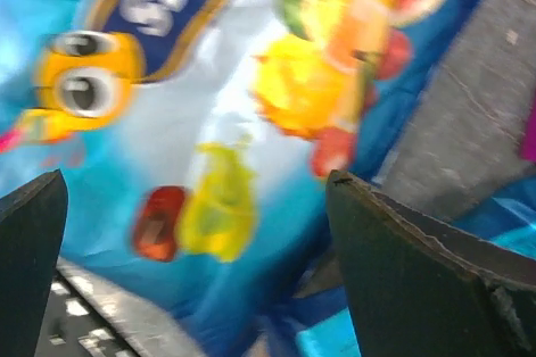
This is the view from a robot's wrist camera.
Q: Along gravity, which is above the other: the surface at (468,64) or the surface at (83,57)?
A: the surface at (83,57)
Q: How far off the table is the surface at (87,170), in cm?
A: 5.3 cm
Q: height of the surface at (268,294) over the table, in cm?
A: 2.9 cm
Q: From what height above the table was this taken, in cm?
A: 22.0 cm
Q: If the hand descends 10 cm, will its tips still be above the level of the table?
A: no
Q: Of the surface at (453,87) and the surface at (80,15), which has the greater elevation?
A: the surface at (80,15)
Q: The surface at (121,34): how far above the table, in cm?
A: 6.1 cm
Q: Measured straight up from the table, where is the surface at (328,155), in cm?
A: 4.3 cm
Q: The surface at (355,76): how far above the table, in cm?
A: 4.8 cm
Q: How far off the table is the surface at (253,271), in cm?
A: 3.4 cm
